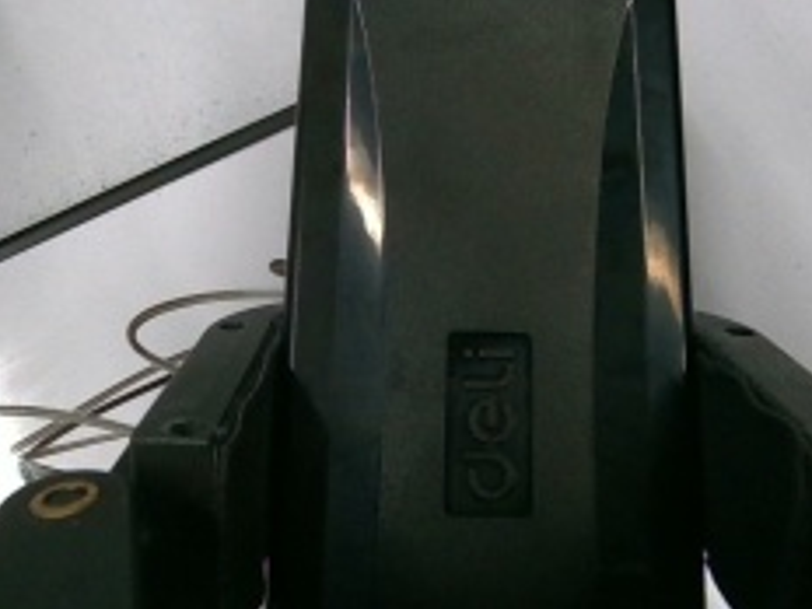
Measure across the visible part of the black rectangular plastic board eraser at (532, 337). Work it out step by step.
True span ≈ 4.1 cm
Edge pixels: (292, 337), (684, 337)
Span in the image = 684 - 292 = 392 px
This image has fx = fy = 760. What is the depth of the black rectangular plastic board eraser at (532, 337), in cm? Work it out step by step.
Depth = focal length × true span / span in the image = 760 × 4.1 / 392 = 7.9 cm
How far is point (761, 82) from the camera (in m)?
0.14
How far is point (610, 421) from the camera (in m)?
0.08
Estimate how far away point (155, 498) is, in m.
0.06
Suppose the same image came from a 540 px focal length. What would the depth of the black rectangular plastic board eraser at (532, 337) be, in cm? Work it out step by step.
Depth = focal length × true span / span in the image = 540 × 4.1 / 392 = 5.6 cm
